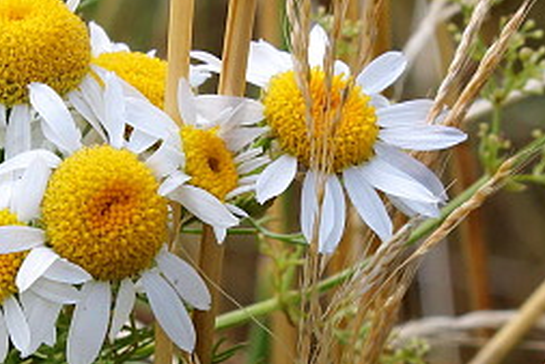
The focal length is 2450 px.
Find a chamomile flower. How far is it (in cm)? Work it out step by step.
Location: (104, 229)
Edge pixels: (93, 106), (123, 326)
Span in the image = √((123 − 93)² + (326 − 106)²) = 222 px
Physical span ≈ 2.3 cm
Depth = focal length × physical span ÷ span in the image = 2450 × 2.3 ÷ 222 = 25.4 cm
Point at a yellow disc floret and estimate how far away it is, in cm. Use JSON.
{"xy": [18, 46], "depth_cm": 26.2}
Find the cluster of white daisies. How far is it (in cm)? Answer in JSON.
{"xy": [59, 147], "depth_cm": 26.3}
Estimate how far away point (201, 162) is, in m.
0.27
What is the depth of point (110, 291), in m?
0.26
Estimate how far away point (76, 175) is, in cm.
25.9
